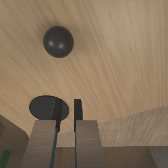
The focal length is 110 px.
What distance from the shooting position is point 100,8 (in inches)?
6.11

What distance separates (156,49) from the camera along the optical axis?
0.20 metres

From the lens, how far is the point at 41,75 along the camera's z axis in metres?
0.21

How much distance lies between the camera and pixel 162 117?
0.31 metres

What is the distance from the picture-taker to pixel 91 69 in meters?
0.21

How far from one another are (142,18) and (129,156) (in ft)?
8.66

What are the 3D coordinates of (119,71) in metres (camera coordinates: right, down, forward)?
(0.065, -0.023, 0.218)

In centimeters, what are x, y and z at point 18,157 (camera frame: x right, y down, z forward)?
(-130.2, 145.7, 216.0)

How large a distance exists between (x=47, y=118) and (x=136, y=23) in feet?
0.89

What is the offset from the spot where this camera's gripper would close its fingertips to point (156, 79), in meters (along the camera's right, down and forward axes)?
(0.157, -0.030, 0.107)

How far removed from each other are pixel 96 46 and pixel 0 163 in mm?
2525

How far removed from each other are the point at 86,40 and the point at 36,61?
0.10 metres

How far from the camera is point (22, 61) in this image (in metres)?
0.20

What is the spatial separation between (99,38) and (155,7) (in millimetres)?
80

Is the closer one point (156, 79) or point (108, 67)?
point (108, 67)

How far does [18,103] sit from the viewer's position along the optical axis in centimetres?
25.9

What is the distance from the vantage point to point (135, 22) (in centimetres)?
16.9

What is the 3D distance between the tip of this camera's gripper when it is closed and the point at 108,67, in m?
0.12

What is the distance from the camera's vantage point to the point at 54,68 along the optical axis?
0.21 meters

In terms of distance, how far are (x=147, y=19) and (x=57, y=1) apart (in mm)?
126

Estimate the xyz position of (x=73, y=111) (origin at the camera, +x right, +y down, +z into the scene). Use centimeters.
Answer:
(-2.8, 6.7, 28.2)
